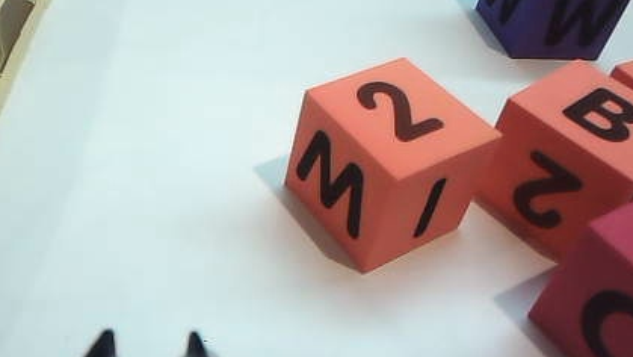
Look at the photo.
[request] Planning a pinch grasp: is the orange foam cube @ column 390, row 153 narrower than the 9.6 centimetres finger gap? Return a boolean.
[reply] true
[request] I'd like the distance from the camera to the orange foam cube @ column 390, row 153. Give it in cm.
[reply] 22.9 centimetres
